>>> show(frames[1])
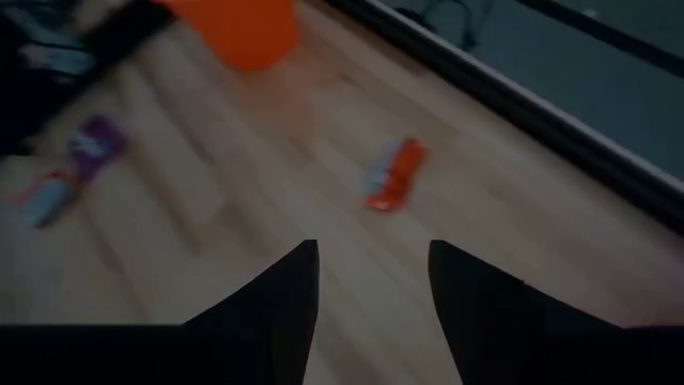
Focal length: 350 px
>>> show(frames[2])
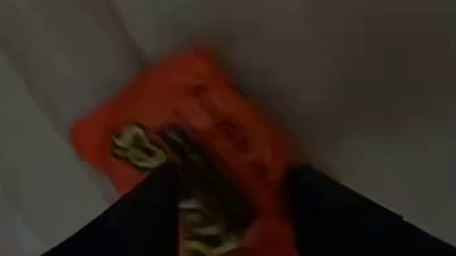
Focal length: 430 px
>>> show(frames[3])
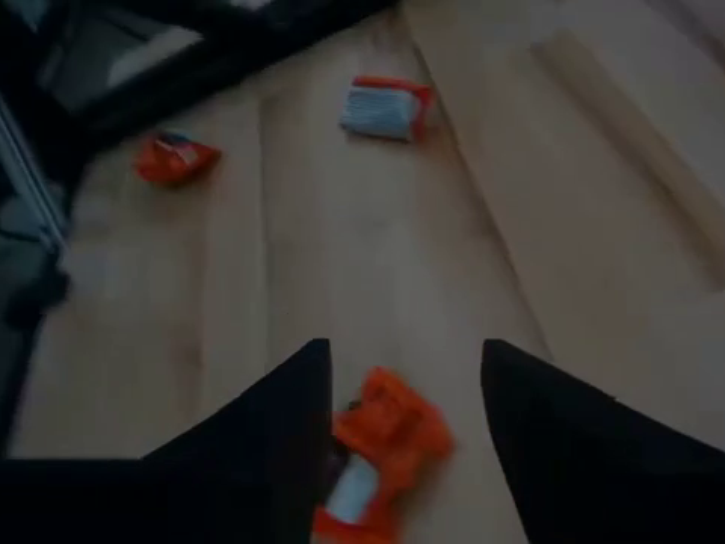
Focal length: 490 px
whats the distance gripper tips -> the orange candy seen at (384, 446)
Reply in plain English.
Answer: The gap is 105 millimetres.
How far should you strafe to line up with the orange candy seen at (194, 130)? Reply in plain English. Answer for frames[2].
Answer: Probably 11 millimetres to the left.
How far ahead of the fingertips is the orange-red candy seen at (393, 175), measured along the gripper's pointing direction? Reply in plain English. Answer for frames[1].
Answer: 213 millimetres more.
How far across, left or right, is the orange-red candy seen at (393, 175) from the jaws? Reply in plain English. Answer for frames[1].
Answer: For the orange-red candy seen at (393, 175): 35 millimetres to the right.
